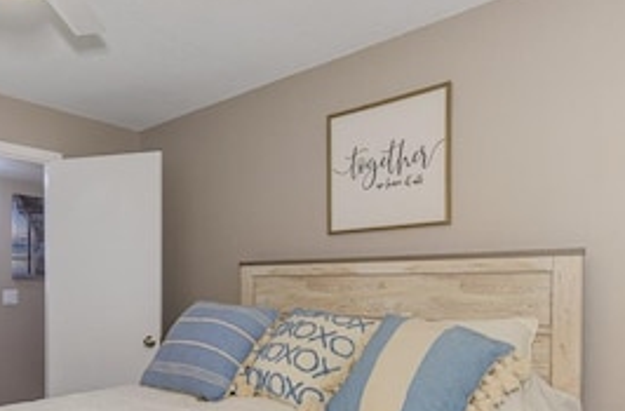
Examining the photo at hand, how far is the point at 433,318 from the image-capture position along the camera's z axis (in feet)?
7.47

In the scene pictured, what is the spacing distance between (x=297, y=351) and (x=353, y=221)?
0.86 m

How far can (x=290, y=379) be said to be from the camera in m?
1.90

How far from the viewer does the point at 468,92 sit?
245cm

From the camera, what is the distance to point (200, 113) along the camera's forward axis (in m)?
3.44

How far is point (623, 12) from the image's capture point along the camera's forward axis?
2184 mm

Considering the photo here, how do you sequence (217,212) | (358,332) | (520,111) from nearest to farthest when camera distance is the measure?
1. (358,332)
2. (520,111)
3. (217,212)

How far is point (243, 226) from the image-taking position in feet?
10.3

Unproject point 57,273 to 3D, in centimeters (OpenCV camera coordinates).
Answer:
(-162, 43, 316)

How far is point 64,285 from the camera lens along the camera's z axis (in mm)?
3146

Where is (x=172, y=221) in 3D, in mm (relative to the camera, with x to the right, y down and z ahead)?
(-950, 127, 3502)

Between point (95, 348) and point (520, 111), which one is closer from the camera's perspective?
point (520, 111)

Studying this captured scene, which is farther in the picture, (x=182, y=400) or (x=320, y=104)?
(x=320, y=104)

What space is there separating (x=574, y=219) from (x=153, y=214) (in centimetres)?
212

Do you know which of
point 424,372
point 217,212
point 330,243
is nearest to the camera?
point 424,372

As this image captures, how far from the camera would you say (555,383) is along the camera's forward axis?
202 cm

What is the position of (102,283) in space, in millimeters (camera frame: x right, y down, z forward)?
(-1302, 481, 3115)

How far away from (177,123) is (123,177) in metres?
0.57

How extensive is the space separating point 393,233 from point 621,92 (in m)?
0.93

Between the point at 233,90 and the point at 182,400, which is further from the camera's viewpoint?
the point at 233,90

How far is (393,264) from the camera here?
2.41m

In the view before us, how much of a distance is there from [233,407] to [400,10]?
1.72m

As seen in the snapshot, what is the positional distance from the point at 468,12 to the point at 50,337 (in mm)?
2788
